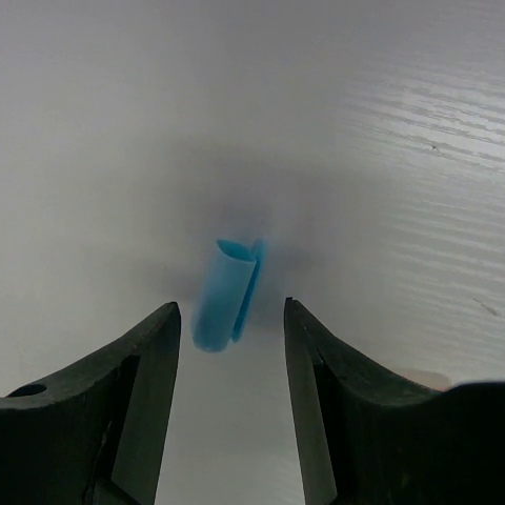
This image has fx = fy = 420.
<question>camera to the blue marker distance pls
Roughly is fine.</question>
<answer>about 15 cm</answer>
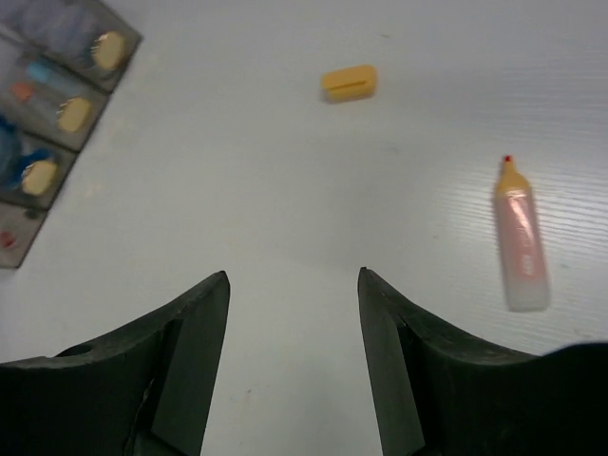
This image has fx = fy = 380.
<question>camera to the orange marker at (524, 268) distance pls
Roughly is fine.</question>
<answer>about 25 cm</answer>
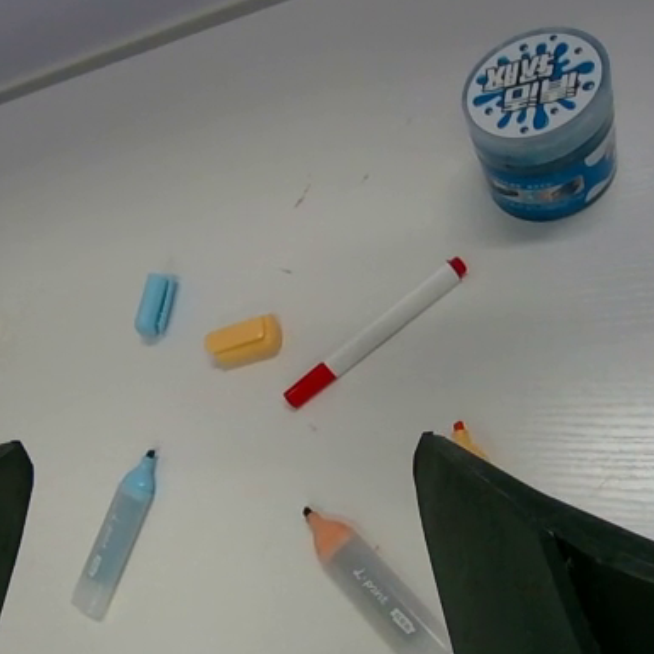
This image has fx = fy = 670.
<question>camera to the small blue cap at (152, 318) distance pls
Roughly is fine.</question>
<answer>about 45 cm</answer>
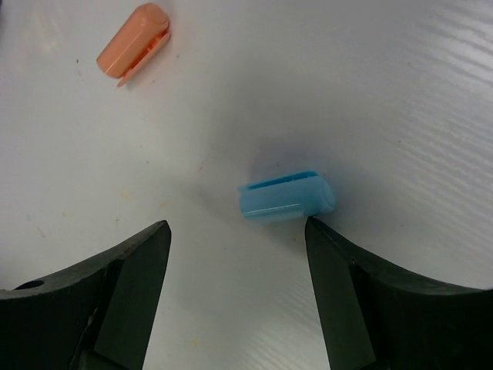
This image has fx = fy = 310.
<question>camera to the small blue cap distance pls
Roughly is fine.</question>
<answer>about 14 cm</answer>
